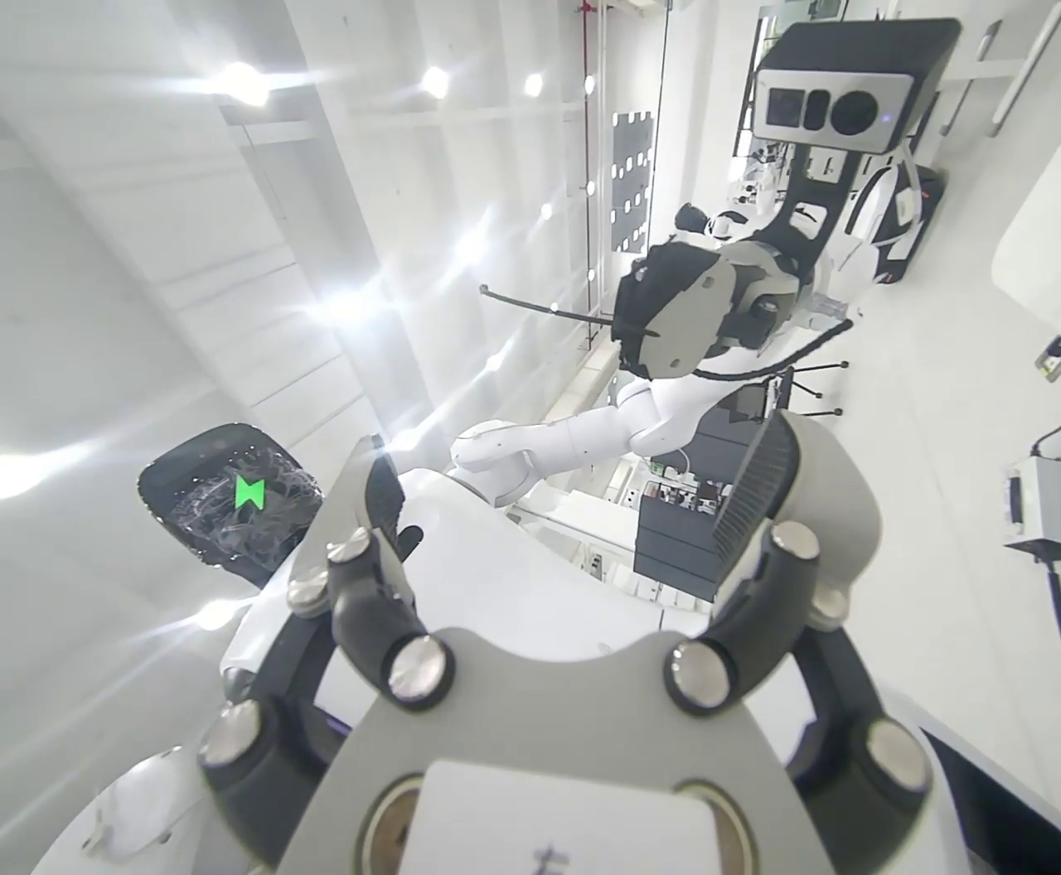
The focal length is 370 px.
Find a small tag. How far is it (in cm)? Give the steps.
Pixel: (481, 819)
Edge pixels: (414, 817), (713, 817)
Span in pixels = 713 - 414 = 299 px
Physical span ≈ 3.7 cm
Depth = focal length * physical span / span in pixels = 370 * 3.7 / 299 = 4.6 cm
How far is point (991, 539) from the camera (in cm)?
118.3
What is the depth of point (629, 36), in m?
6.38
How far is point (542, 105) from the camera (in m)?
5.90
